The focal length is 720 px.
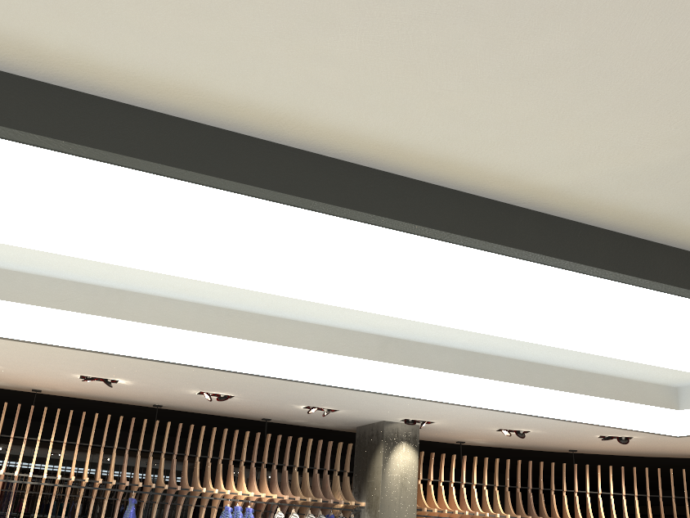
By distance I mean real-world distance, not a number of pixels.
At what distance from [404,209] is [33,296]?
331 centimetres

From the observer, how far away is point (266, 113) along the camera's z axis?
3075mm

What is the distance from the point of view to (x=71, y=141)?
9.68 ft

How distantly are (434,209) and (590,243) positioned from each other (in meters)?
0.95

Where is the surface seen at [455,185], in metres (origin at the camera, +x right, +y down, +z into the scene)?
(0.55, -0.37, 3.58)

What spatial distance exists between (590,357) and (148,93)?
197 inches

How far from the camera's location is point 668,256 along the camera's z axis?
160 inches

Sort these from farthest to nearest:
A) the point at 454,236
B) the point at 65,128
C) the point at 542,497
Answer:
the point at 542,497 → the point at 454,236 → the point at 65,128

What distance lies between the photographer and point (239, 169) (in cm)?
320

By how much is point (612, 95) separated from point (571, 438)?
10.2 meters

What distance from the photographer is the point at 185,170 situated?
311 centimetres

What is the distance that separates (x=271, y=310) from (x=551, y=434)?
7.36 meters

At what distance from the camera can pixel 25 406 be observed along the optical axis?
14.2m

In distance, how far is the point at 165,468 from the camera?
17.8 m

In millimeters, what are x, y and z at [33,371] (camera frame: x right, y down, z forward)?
(-4075, 1465, 9591)

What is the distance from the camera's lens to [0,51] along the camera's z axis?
2795 millimetres

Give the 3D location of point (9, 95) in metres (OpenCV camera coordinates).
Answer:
(-1.35, -0.66, 2.91)

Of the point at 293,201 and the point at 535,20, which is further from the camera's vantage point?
the point at 293,201

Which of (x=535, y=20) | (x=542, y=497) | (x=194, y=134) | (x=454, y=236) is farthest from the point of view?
(x=542, y=497)

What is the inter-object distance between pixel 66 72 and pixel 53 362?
681 centimetres

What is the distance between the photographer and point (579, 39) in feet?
8.08

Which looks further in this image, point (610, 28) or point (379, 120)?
point (379, 120)
